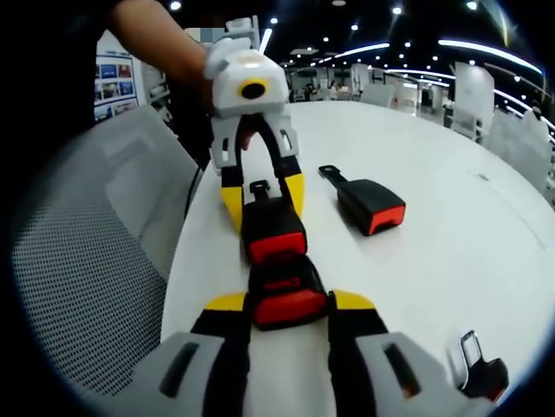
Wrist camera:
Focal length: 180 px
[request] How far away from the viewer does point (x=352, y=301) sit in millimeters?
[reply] Looks like 89 mm.
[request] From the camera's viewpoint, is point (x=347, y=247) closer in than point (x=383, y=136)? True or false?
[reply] True.
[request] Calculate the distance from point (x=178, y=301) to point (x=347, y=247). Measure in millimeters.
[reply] Roughly 159 mm.
